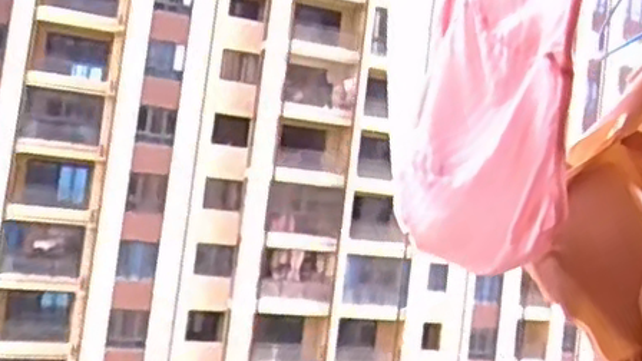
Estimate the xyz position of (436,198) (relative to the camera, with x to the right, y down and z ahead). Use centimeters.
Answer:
(7.6, 1.2, 55.4)

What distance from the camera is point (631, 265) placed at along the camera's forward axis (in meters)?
0.554

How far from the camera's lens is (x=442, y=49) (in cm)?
58.3

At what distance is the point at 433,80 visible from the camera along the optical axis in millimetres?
579

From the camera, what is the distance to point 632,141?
2.122ft

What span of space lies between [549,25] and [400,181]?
0.489ft

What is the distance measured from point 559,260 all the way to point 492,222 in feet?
0.242

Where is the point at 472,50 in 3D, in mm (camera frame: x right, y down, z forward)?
(103, -88, 566)

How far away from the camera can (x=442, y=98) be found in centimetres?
56.9

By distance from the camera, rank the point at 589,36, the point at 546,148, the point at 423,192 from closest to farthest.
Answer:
the point at 546,148
the point at 423,192
the point at 589,36

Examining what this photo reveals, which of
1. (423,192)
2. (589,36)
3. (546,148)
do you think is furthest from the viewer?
(589,36)

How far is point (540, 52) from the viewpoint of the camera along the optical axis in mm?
516

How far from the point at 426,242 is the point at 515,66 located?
0.133 meters

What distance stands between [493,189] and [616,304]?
0.419 feet

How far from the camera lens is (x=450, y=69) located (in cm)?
57.3

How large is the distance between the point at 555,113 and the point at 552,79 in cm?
2.2

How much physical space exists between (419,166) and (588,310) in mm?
156

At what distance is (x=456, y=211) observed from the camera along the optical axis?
1.801ft

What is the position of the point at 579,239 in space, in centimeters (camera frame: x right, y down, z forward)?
(17.6, 4.1, 56.0)

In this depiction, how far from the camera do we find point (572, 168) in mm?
595

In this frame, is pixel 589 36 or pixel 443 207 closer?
pixel 443 207

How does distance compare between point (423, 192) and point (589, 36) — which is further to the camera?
point (589, 36)
